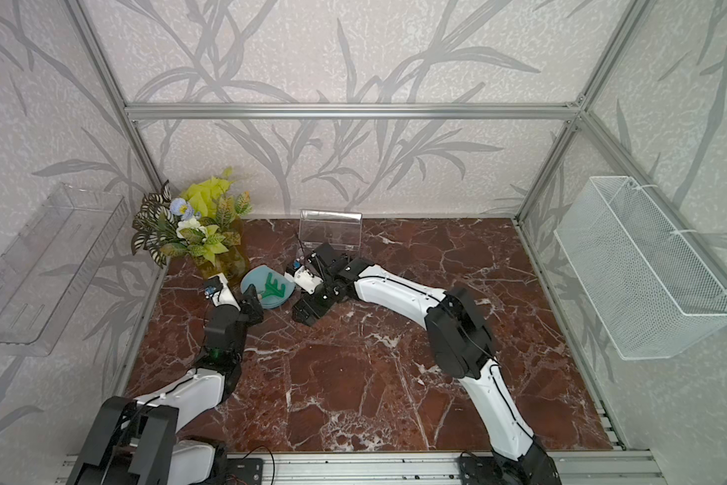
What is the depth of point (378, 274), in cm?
70.5
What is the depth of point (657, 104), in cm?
77.0
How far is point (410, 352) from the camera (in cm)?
93.3
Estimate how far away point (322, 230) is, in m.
1.203
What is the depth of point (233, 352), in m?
0.707
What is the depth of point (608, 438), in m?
0.808
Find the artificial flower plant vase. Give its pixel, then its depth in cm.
(201, 222), 90.8 cm
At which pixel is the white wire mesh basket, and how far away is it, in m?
(665, 307), 0.604 m
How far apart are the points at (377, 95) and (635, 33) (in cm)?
57.5
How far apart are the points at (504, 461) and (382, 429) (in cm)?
25.2
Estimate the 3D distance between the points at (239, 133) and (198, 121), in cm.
11.3
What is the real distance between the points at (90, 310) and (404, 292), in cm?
73.5
